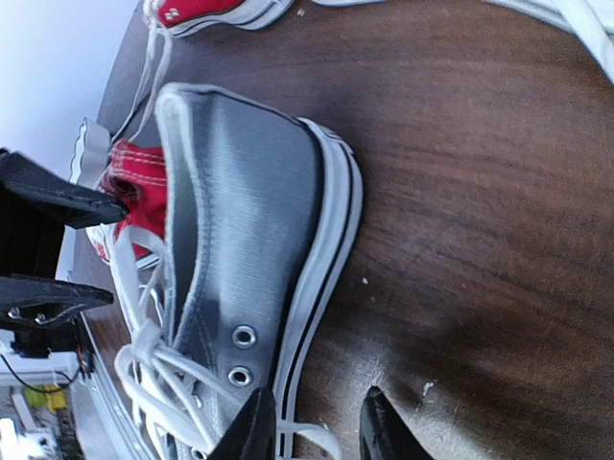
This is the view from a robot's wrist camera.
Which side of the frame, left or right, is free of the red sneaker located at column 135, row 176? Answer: right
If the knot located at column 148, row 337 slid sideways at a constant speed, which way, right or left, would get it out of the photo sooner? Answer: left
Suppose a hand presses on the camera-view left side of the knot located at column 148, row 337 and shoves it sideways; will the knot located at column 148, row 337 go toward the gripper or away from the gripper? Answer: toward the gripper
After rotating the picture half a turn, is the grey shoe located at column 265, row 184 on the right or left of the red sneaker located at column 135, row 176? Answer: left
